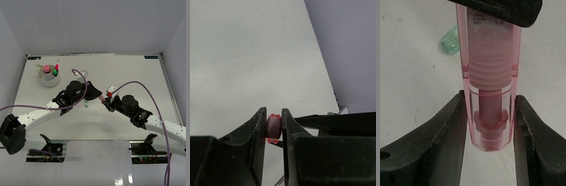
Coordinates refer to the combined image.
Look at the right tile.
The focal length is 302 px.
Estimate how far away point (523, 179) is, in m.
0.098
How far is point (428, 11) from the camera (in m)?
0.337
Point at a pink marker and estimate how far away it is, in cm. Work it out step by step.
Location: (487, 72)
Opposite edges: (463, 79), (517, 75)
Span in pixels = sqrt((517 - 463)^2 + (79 - 75)^2) = 54 px
Real span ≈ 2.4 cm
Depth = focal length * real span / span in pixels = 302 * 2.4 / 54 = 13.4 cm
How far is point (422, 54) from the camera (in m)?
0.317
